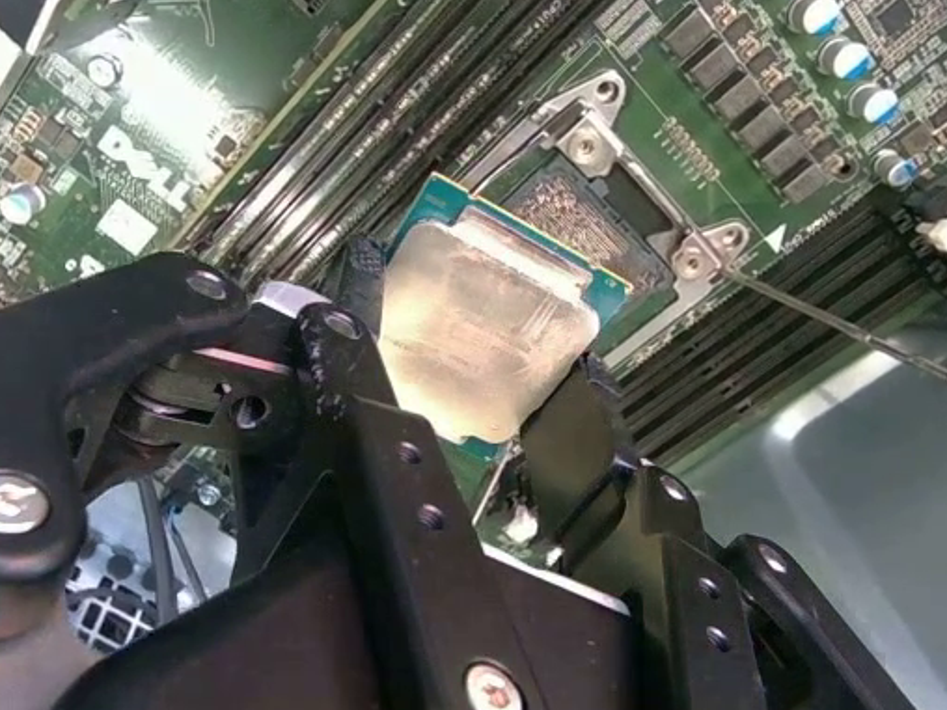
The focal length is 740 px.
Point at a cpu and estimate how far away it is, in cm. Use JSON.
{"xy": [487, 338], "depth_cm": 14.4}
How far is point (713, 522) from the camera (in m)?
0.235
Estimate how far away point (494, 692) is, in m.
0.062
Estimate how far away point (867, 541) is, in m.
0.195
